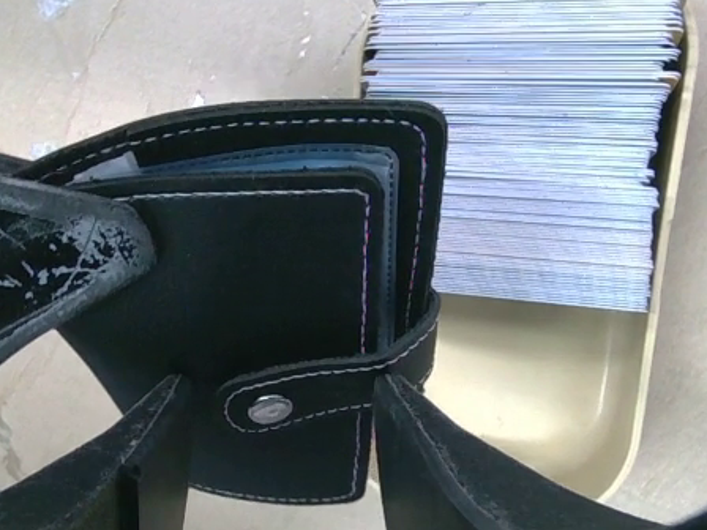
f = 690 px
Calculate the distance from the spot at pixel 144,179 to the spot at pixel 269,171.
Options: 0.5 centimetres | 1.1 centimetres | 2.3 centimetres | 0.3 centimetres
2.3 centimetres

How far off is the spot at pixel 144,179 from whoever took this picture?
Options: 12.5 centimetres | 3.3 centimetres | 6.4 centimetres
12.5 centimetres

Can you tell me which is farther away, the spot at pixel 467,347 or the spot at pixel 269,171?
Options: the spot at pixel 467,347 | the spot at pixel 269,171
the spot at pixel 467,347

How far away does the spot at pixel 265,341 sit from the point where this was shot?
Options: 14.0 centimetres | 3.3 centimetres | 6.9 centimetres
14.0 centimetres

